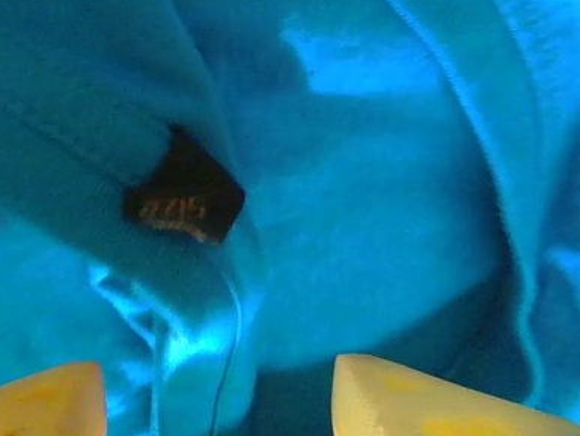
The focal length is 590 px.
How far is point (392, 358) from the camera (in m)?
0.139
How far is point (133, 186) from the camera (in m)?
0.097
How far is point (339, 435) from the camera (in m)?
0.089
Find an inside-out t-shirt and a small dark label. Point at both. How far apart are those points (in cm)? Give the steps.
Inside-out t-shirt: at (369, 112), depth: about 12.1 cm
Small dark label: at (184, 195), depth: about 9.5 cm
Offset in the image plane: about 4.0 cm
Depth offset = 12.1 - 9.5 = 2.6 cm
Straight-line distance = sqrt(offset in the image plane^2 + depth offset^2) = sqrt(4.0^2 + 2.6^2) = 4.8 cm
